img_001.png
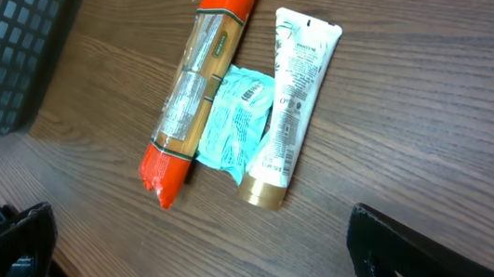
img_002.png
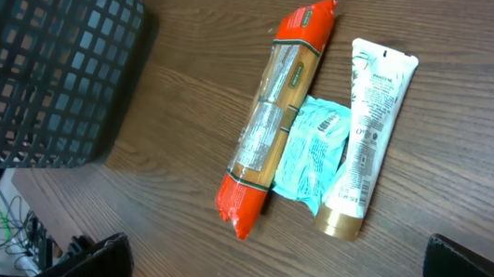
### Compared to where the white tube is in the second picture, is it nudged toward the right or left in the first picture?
Left

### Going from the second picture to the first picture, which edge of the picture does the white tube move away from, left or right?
Right

